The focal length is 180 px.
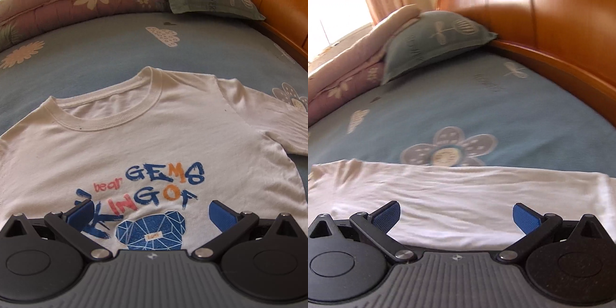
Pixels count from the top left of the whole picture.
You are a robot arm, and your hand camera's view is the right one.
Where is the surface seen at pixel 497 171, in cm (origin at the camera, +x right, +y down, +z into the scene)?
(4.6, 2.2, 22.5)

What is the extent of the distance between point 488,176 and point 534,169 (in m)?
0.06

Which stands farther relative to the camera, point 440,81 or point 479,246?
point 440,81

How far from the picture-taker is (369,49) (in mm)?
585

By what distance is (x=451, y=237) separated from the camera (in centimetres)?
17.5

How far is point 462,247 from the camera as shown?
0.538ft

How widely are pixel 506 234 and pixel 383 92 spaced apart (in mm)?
606

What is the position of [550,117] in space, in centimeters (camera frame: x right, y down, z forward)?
(15.9, -6.7, 28.4)

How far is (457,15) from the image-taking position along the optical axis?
576mm

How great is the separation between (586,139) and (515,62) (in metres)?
0.38

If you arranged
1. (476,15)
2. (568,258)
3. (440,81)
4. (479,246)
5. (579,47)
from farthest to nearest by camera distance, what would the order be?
(476,15), (440,81), (579,47), (479,246), (568,258)

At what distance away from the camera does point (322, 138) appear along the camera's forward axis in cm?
46.9

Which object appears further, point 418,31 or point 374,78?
point 374,78

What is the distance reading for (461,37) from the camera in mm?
538

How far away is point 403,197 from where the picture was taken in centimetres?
23.8

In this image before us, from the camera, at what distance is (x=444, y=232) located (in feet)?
0.60

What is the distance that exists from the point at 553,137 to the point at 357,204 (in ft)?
1.08
